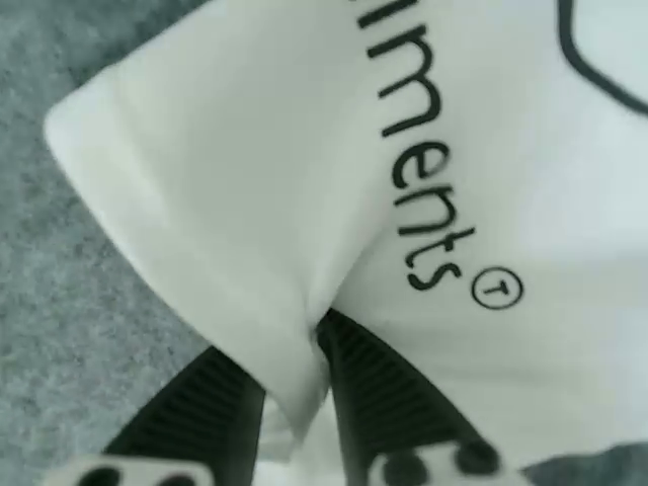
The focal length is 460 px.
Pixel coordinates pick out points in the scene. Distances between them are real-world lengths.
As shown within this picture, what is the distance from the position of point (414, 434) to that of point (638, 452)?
8.5 cm

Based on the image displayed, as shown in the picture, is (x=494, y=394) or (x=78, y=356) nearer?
(x=78, y=356)

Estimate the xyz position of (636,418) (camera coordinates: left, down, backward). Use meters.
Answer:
(-0.105, 0.059, -0.153)

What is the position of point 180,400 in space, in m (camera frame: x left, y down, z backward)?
(0.035, 0.039, -0.114)

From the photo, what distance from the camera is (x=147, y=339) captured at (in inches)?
4.79

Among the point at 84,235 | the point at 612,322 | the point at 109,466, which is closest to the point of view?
the point at 109,466

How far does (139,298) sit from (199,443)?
0.129ft

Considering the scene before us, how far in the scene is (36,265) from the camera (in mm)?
114

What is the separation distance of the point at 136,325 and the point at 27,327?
0.094ft

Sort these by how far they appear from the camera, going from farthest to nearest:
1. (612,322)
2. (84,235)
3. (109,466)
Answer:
(612,322)
(84,235)
(109,466)

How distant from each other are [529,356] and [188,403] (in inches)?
4.20

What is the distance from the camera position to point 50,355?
124 mm

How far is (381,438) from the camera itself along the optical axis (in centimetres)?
10.5

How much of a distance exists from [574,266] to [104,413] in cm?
14.4

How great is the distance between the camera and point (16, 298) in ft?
0.386

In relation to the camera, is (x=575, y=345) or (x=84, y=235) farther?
(x=575, y=345)

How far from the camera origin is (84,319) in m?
0.120

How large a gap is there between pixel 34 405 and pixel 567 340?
0.162 m

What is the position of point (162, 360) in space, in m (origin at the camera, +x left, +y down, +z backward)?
(0.043, 0.032, -0.124)

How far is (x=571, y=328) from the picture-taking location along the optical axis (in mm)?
146

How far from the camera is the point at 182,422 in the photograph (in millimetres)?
107

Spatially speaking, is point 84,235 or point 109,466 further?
point 84,235

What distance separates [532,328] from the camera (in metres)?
0.147
